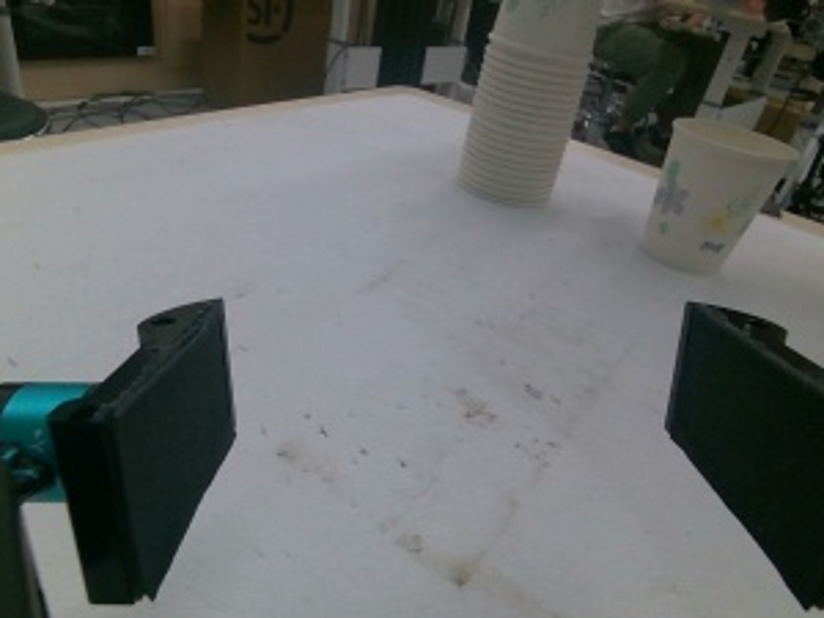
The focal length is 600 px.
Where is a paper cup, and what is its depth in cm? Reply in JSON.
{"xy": [726, 163], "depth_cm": 33.6}
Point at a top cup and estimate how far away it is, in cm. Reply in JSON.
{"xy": [553, 28], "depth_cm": 36.8}
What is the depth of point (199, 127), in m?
0.459
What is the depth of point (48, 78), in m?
2.306
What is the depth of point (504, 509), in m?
0.196
